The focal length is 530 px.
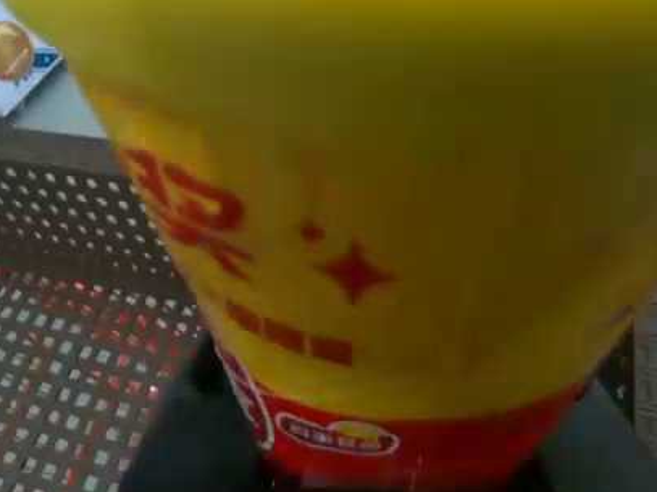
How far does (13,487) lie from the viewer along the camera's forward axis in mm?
222

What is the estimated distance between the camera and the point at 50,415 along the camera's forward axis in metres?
0.236

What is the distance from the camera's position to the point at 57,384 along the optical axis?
0.243 meters

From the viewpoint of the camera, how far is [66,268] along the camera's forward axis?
0.265 m

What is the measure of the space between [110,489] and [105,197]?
0.124 m

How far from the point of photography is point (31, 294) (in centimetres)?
26.9

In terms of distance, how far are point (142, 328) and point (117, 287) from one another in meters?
0.028

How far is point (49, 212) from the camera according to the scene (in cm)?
23.7

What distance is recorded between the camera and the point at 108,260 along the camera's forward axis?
252mm

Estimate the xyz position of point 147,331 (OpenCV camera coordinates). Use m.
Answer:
(-0.087, 0.042, 0.253)

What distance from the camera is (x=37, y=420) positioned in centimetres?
23.5

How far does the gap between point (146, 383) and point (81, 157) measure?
10.4cm

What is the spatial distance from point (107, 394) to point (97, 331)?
3.3 cm

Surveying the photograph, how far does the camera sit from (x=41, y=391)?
0.794ft

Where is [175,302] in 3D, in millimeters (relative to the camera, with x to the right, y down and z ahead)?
(-76, 28, 260)

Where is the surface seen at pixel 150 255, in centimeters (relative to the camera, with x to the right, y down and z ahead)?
(-8.2, 0.5, 24.3)
